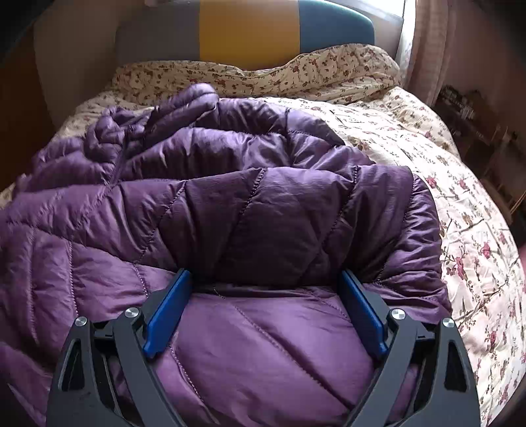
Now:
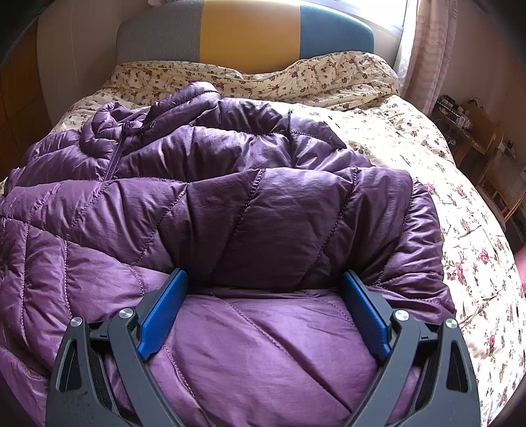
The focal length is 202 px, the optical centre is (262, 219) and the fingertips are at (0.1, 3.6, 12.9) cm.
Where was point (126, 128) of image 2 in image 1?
[129, 133]
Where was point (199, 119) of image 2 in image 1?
[198, 120]
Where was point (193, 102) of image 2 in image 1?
[192, 105]
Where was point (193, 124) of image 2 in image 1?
[192, 126]
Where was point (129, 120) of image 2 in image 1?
[131, 124]
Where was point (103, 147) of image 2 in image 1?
[107, 152]
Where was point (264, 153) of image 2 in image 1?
[262, 152]
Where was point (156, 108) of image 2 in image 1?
[157, 112]
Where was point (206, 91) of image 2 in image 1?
[204, 93]
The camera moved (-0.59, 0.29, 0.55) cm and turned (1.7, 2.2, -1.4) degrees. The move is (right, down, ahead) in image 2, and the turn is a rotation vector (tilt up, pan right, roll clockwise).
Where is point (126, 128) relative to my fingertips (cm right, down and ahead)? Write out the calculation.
In image 1: (129, 133)
Lens distortion: too large to triangulate
Depth: about 15.7 cm
Right of the camera: about -14.0 cm
Down from the camera: about -9.4 cm
From the fingertips = (right, down, depth) - fingertips = (-14.0, -9.4, 15.7) - (0.1, 3.6, 12.9) = (-14.1, -13.0, 2.8) cm
Between the fingers? no
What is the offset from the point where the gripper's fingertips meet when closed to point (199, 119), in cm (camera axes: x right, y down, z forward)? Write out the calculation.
In image 1: (198, 120)
Lens distortion: too large to triangulate
Depth: about 15.6 cm
Right of the camera: about -5.5 cm
Down from the camera: about -8.8 cm
From the fingertips = (right, down, depth) - fingertips = (-5.5, -8.8, 15.6) - (0.1, 3.6, 12.9) = (-5.6, -12.4, 2.7) cm
Between the fingers? no
